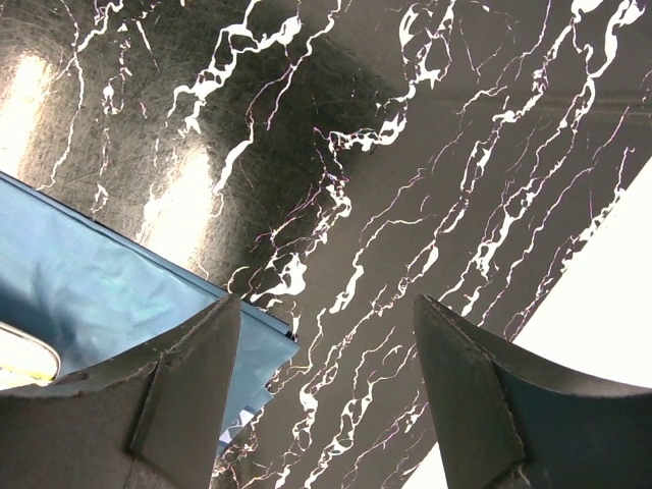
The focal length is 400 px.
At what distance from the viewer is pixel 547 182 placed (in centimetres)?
37.3

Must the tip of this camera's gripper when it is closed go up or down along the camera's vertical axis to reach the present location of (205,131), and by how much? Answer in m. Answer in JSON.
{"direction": "up", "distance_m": 0.106}

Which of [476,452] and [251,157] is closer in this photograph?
[476,452]

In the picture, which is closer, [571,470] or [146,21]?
[571,470]

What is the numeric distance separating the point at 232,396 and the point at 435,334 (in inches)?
12.44

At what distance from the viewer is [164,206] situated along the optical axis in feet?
1.005

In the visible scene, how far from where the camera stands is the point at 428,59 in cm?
30.8

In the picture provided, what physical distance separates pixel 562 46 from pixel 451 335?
337mm

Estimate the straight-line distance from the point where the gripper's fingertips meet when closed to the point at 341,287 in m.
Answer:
0.218

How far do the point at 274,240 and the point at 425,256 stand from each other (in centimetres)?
14.1

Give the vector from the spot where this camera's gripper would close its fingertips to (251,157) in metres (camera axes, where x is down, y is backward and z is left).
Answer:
(-0.090, -0.158, 0.059)

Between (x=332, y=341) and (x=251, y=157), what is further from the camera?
(x=332, y=341)

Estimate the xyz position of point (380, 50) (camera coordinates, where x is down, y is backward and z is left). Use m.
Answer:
(-0.149, -0.298, -0.038)

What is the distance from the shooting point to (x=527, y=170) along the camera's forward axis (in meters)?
0.363

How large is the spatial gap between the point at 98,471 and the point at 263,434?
15.07 inches

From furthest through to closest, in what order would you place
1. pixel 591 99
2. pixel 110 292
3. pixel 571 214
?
pixel 571 214
pixel 591 99
pixel 110 292

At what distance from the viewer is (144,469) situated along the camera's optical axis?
0.239ft

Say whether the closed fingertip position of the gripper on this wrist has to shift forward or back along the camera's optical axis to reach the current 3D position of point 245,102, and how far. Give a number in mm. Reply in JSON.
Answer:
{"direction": "forward", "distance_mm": 142}

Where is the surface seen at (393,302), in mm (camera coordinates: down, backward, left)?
(51, -384, -61)

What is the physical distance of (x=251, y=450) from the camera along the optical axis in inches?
16.34

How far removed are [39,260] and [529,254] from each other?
0.432 meters

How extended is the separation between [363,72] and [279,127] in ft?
0.249

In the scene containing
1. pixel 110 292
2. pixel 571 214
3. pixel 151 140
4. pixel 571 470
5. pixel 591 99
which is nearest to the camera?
pixel 571 470

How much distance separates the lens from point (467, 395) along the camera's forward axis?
0.092m

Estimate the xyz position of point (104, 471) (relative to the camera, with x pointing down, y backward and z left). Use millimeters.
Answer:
(36, -64, 36)

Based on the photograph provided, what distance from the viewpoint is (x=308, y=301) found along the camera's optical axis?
36.4cm

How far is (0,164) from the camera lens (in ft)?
0.894
